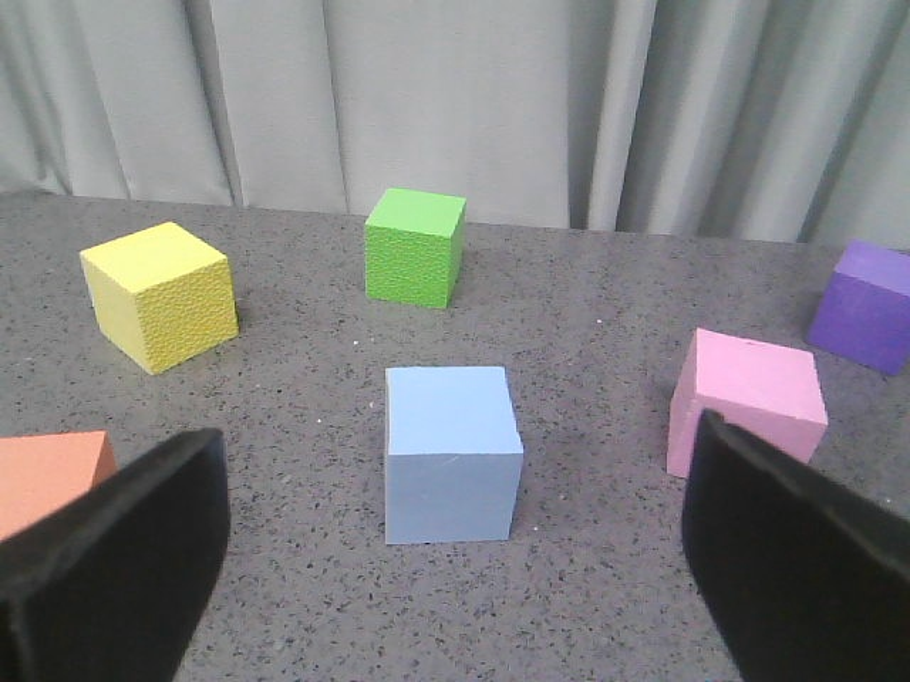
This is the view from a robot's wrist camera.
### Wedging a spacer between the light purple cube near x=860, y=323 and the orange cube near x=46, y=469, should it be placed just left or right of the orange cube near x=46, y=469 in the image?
right

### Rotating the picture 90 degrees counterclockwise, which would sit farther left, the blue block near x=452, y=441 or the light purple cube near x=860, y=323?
the light purple cube

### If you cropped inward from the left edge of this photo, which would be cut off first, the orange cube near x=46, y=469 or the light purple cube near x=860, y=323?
the orange cube

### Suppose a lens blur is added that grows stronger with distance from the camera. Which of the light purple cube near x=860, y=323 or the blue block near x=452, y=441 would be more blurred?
the light purple cube

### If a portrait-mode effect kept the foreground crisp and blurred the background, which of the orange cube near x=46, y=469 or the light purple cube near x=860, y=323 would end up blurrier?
the light purple cube

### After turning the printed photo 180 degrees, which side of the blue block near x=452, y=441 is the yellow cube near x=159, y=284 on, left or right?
right

